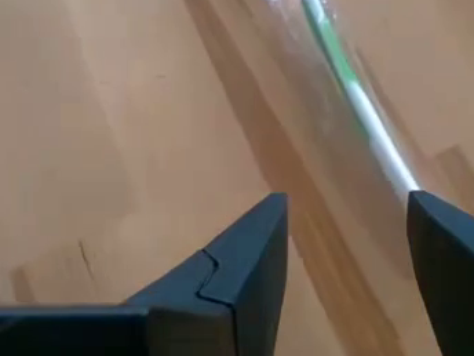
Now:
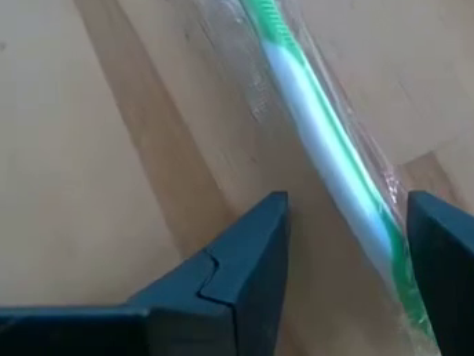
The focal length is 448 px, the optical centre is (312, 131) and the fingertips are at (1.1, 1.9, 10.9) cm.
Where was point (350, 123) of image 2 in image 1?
[392, 123]
